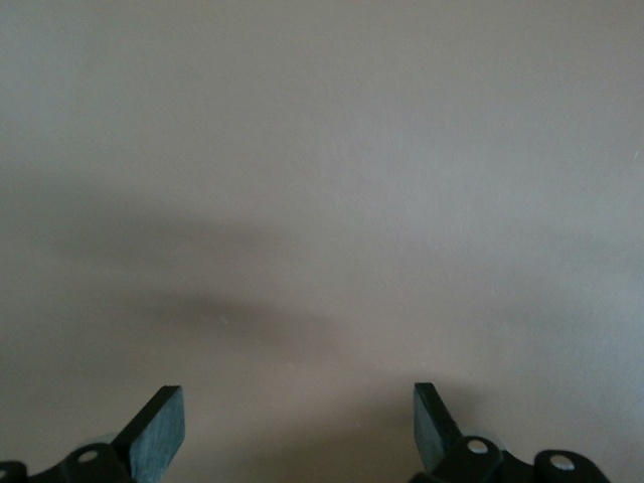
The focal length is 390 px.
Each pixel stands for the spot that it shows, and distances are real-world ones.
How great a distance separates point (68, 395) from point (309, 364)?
7.18 inches

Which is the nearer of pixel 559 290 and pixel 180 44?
pixel 180 44

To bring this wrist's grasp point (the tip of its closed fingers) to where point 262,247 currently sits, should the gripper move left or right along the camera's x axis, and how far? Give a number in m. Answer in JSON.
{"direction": "left", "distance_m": 0.037}

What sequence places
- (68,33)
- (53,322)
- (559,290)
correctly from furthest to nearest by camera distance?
(559,290)
(53,322)
(68,33)

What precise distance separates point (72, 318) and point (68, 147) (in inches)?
4.84

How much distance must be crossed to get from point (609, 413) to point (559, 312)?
11.1cm

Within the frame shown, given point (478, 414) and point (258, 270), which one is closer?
point (258, 270)

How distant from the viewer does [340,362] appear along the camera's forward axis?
31.3cm

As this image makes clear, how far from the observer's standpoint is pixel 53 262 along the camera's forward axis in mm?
277

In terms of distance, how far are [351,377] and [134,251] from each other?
0.636 feet

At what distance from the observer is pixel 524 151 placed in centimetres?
30.8

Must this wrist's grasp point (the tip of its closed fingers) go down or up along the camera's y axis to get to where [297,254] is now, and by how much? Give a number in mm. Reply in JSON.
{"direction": "up", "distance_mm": 56}

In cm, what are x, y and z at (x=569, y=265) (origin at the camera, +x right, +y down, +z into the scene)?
(20.5, 1.6, 32.6)

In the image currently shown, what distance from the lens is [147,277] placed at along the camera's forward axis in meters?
0.286

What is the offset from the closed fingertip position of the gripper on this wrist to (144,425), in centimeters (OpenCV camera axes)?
(-4.6, -0.6, -4.4)

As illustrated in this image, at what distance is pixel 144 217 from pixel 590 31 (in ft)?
1.207

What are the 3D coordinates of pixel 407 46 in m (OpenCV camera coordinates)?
(0.061, -0.147, 0.286)

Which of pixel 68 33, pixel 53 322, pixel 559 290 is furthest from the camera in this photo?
pixel 559 290

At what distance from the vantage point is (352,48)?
28.2 cm

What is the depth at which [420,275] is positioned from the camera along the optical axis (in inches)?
12.26

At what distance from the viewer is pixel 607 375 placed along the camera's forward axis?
13.54 inches

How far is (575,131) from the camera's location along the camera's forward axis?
31.1cm

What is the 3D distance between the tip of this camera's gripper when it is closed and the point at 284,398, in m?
0.161

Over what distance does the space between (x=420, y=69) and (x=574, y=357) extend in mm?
276

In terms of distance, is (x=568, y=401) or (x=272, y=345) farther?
(x=568, y=401)

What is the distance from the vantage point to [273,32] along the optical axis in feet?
0.900

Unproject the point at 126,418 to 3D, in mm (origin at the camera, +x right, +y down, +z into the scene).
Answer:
(-153, 133, 298)
